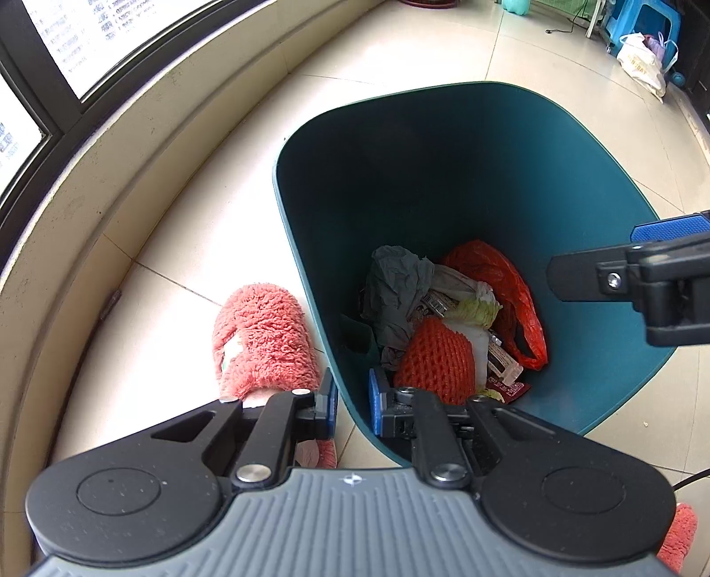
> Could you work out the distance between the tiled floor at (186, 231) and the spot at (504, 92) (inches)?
My estimate is 20.2 inches.
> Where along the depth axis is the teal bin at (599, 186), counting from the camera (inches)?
Maybe 6.9 inches.
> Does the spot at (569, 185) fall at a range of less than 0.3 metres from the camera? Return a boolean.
True
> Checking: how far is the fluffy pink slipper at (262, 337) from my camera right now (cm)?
I'd estimate 33.3 centimetres.
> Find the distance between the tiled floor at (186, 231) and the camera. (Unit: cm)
Around 51.3 centimetres.
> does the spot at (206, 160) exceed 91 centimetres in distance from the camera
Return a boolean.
False
